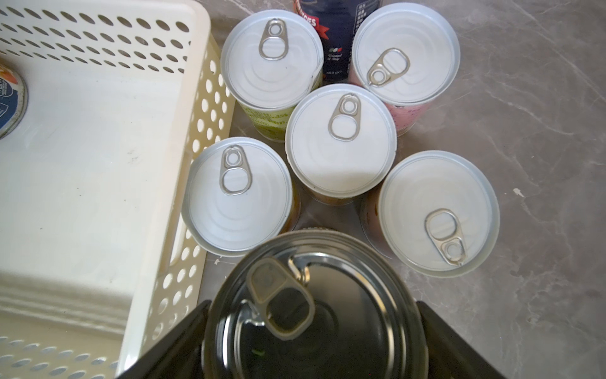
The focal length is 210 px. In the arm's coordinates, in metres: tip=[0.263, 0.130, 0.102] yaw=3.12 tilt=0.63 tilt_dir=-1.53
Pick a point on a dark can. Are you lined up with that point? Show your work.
Dark can: at (335, 17)
Where the gripper would land if lowered vertically: (315, 270)
Error right in the picture ≈ 0.015 m
Error up in the picture ≈ 0.172 m
Picture right, in the arm's axes = (cos(yaw), sin(yaw)) = (cos(3.12), sin(3.12)) = (-1.000, 0.022)
Picture up, in the arm's axes = (-sin(yaw), cos(yaw)) = (-0.022, -1.000)
Move = error right × picture right + error up × picture up = 0.015 × (-1.000, 0.022) + 0.172 × (-0.022, -1.000) = (-0.019, -0.172) m
Target = tip + move = (0.263, 0.130) + (-0.019, -0.172) = (0.244, -0.042) m
Distance to move = √((-0.019)² + (-0.172)²) = 0.173 m
Lined up (within 0.02 m)? 0.173 ≥ 0.02, so no
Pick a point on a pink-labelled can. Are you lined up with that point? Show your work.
Pink-labelled can: at (407, 50)
Where the gripper would land if lowered vertically: (315, 270)
Error right in the picture ≈ 0.067 m
Error up in the picture ≈ 0.152 m
Picture right, in the arm's axes = (cos(yaw), sin(yaw)) = (cos(3.12), sin(3.12)) = (-1.000, 0.022)
Picture up, in the arm's axes = (-sin(yaw), cos(yaw)) = (-0.022, -1.000)
Move = error right × picture right + error up × picture up = 0.067 × (-1.000, 0.022) + 0.152 × (-0.022, -1.000) = (-0.070, -0.151) m
Target = tip + move = (0.263, 0.130) + (-0.070, -0.151) = (0.193, -0.021) m
Distance to move = √((-0.070)² + (-0.151)²) = 0.166 m
Lined up (within 0.02 m)? 0.166 ≥ 0.02, so no
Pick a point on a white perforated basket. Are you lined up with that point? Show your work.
White perforated basket: at (116, 63)
Where the gripper would land if lowered vertically: (315, 270)
Error right in the picture ≈ -0.195 m
Error up in the picture ≈ 0.182 m
Picture right, in the arm's axes = (cos(yaw), sin(yaw)) = (cos(3.12), sin(3.12)) = (-1.000, 0.022)
Picture up, in the arm's axes = (-sin(yaw), cos(yaw)) = (-0.022, -1.000)
Move = error right × picture right + error up × picture up = -0.195 × (-1.000, 0.022) + 0.182 × (-0.022, -1.000) = (0.191, -0.186) m
Target = tip + move = (0.263, 0.130) + (0.191, -0.186) = (0.454, -0.056) m
Distance to move = √(0.191² + (-0.186)²) = 0.267 m
Lined up (within 0.02 m)? 0.267 ≥ 0.02, so no
